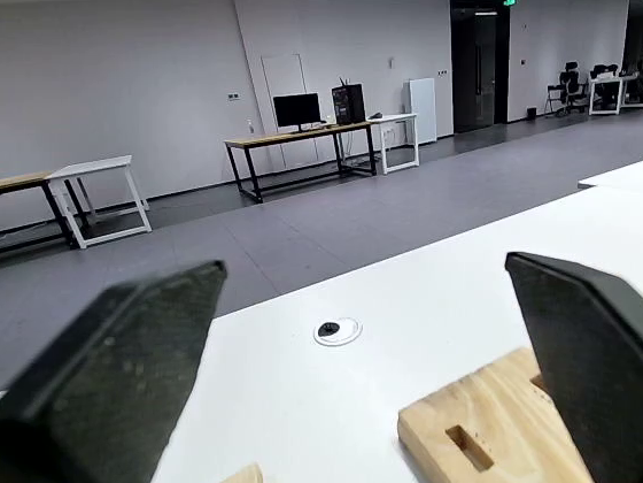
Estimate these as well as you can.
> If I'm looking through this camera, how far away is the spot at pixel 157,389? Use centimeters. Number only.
6.7
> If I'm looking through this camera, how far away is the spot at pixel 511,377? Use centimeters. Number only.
26.9
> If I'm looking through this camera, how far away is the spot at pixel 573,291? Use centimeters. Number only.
6.6
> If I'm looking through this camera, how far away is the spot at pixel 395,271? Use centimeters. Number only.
54.9
